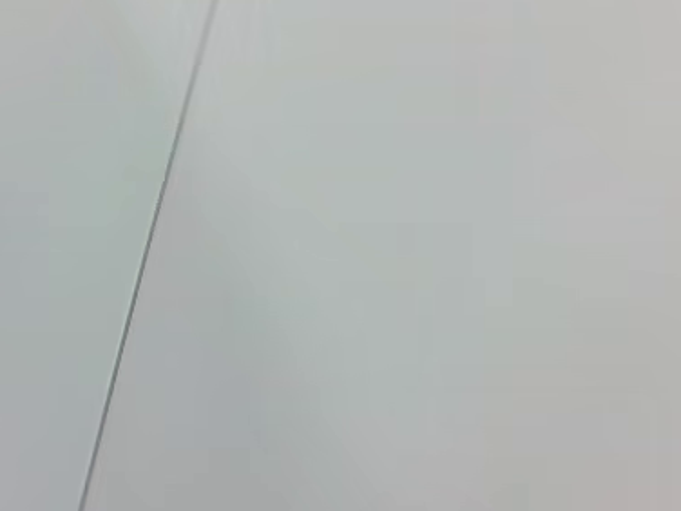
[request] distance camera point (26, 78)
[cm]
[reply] roughly 86 centimeters
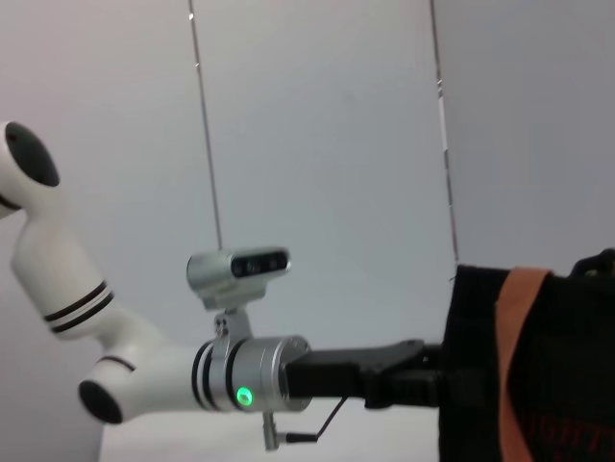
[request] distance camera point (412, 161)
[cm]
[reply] roughly 101 centimeters
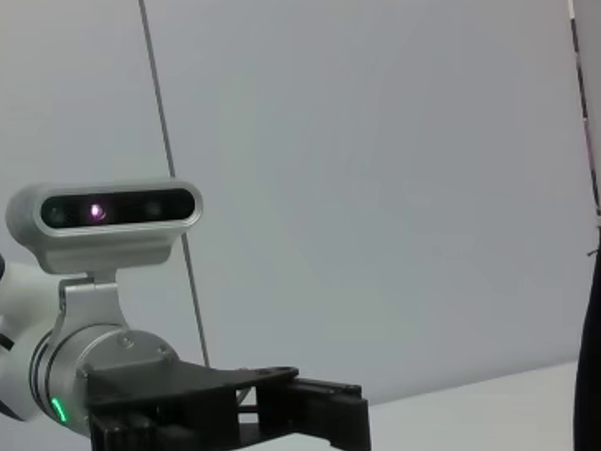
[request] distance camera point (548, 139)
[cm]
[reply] roughly 102 centimeters
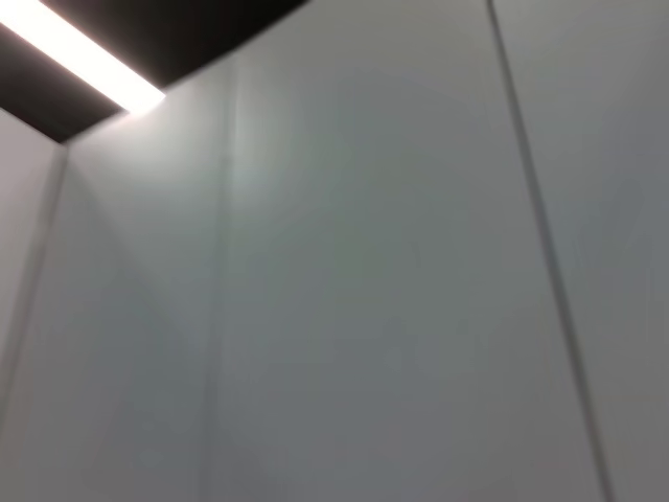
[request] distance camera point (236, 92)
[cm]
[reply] roughly 94 centimeters
